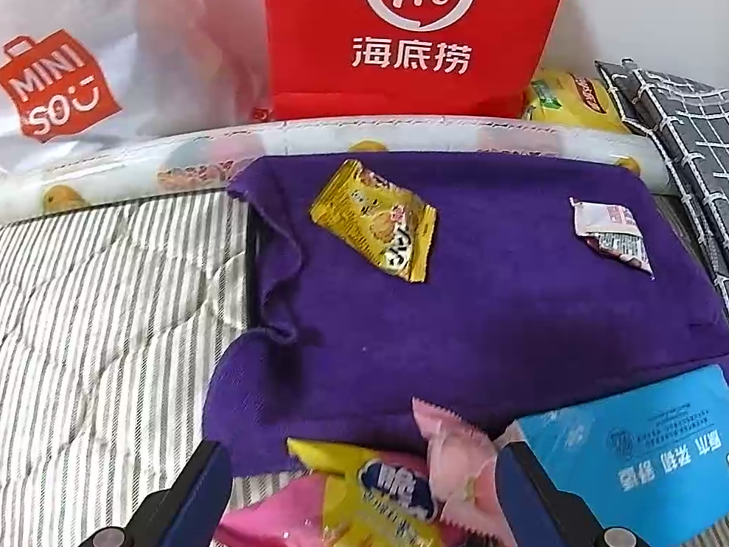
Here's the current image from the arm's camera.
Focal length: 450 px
Input: How far should the jaws open to grab the yellow packet at <377, 216> (cm)? Digits only.
Output: 5.1
Input: Work out whether the small wrapper at <611, 229> or the striped mattress at <86, 329> is the more distant one.
Output: small wrapper
Input: How much does the yellow packet at <377, 216> measure along its longest side (cm)? Digits only.
Output: 8.2
Input: what's the real distance the small wrapper at <611, 229> to the purple towel at <520, 322>
Answer in cm. Digits only.
Output: 12.4
